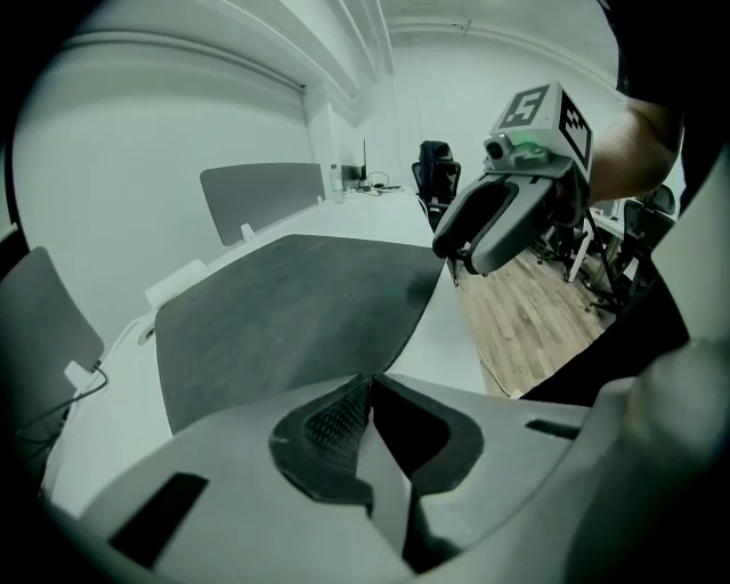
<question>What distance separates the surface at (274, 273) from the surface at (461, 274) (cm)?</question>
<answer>roughly 167.4 centimeters</answer>
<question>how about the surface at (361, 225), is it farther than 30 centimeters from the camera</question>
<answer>yes</answer>
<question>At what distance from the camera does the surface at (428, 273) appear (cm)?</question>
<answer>Its depth is about 23.5 centimeters.</answer>
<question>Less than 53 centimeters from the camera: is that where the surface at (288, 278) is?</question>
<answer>yes</answer>
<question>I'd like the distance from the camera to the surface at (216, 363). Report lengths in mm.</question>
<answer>135 millimeters or so.</answer>
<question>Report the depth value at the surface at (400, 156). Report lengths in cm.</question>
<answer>Around 194.0 centimeters.</answer>
